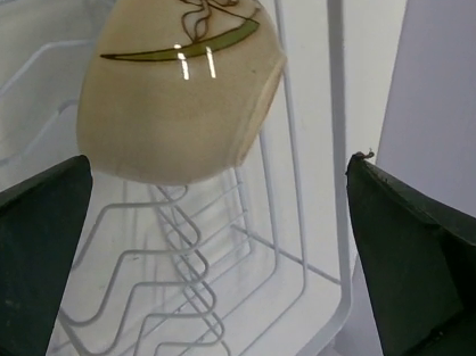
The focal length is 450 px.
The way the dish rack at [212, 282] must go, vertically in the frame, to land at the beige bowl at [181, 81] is up.
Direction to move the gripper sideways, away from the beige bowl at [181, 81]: right.
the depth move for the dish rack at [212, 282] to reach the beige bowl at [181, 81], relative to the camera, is closer
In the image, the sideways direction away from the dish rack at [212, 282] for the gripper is right.
